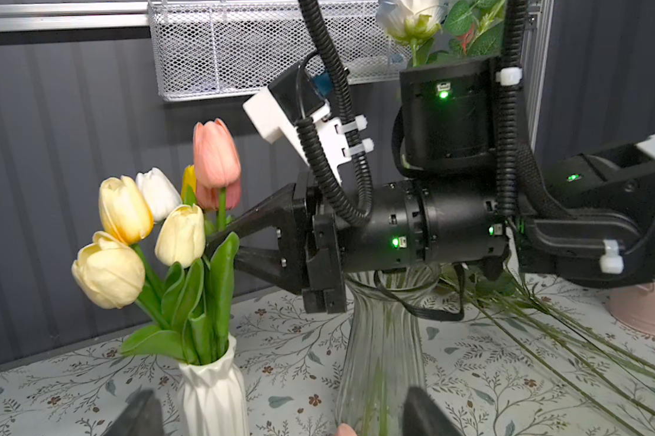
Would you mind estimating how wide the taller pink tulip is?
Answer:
3 cm
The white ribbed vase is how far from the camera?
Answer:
34 cm
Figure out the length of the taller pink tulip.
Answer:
5 cm
